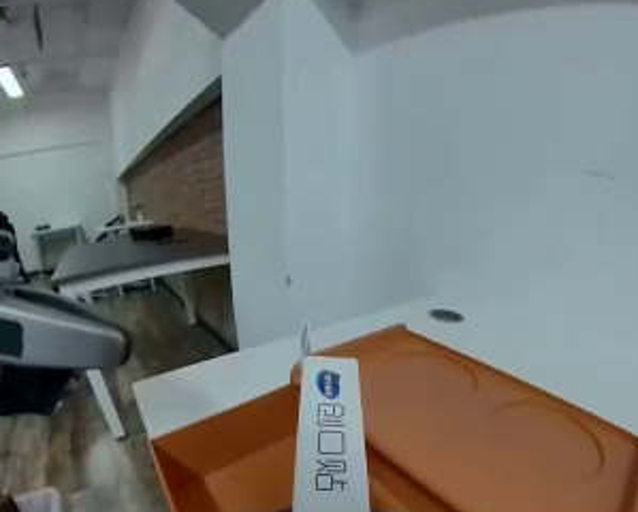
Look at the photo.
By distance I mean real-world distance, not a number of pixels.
the point at [188, 139] → the point at [118, 299] length: 2.35 m
the point at [577, 94] camera depth: 0.48 m
which nearer the point at [188, 139] vs the point at [69, 440]: the point at [69, 440]
lens-to-point at [48, 214] distance: 4.92 m
the point at [374, 218] depth from viewpoint: 0.91 m
